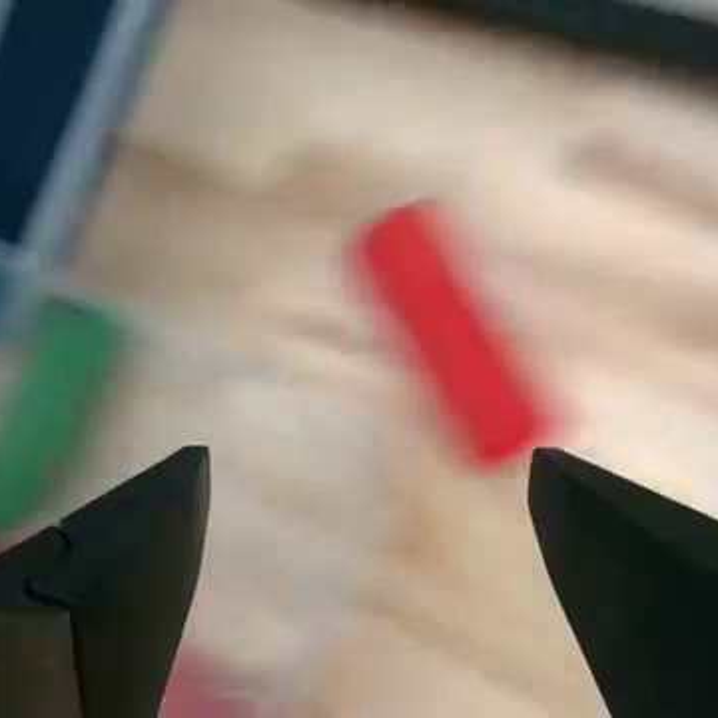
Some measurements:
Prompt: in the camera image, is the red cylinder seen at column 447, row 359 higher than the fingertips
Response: yes

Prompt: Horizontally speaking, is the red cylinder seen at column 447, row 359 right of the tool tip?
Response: yes

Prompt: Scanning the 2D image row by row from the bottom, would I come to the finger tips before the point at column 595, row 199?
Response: yes

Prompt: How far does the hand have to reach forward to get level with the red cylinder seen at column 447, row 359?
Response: 16cm

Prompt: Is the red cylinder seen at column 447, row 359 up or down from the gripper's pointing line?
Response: down

